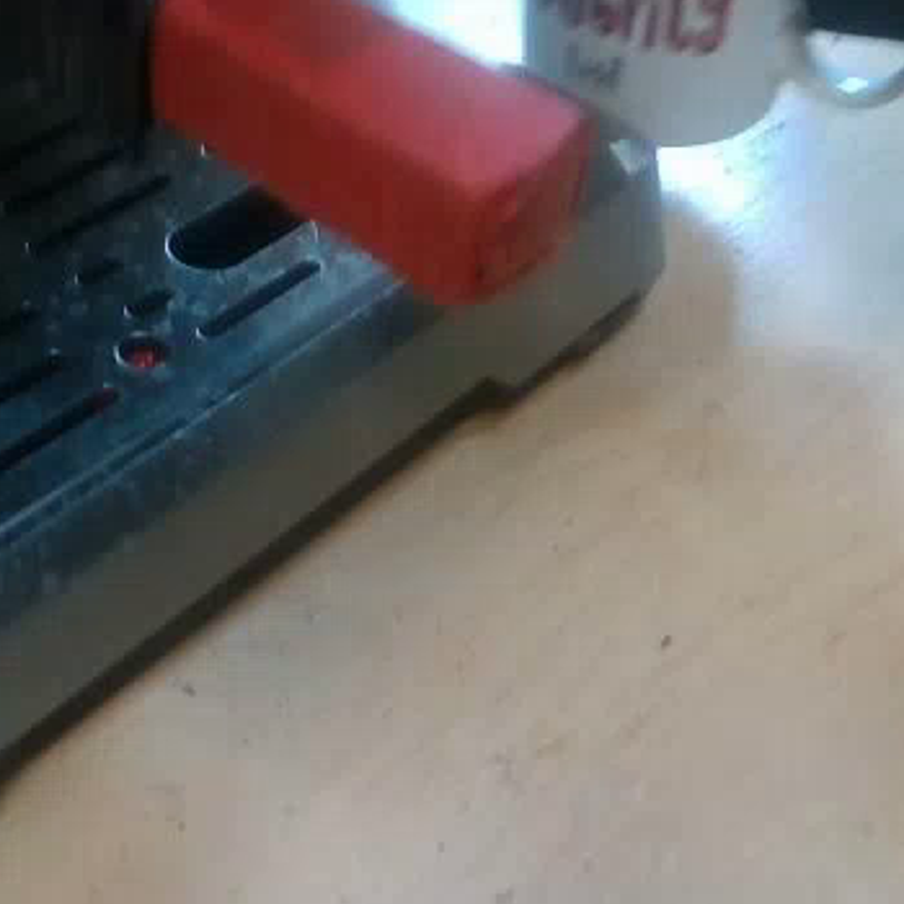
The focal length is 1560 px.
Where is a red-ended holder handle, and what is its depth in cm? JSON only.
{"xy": [442, 158], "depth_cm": 15.3}
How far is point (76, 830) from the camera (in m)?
0.308
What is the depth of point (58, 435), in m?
0.309
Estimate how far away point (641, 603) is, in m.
0.364
